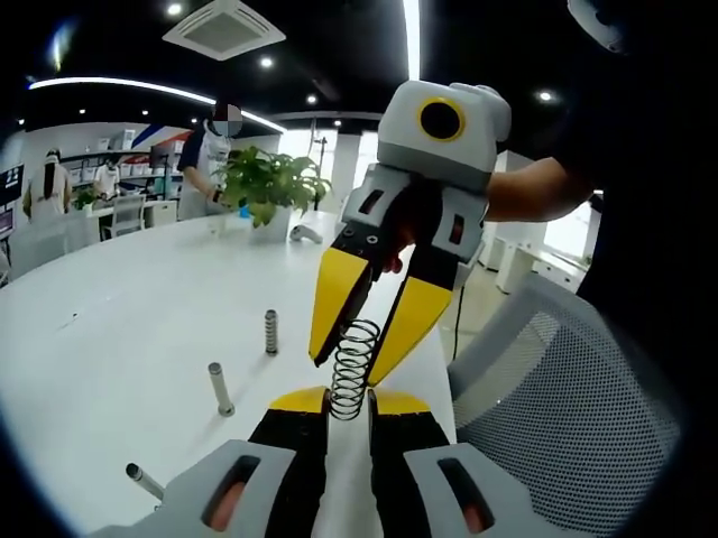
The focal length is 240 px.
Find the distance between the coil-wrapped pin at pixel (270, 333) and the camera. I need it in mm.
257
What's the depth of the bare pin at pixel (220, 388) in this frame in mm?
158
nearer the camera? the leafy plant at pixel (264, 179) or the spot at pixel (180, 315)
spot at pixel (180, 315)
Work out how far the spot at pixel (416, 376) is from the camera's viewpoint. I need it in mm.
263
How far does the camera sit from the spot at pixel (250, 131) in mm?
4749
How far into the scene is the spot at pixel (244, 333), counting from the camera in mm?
289
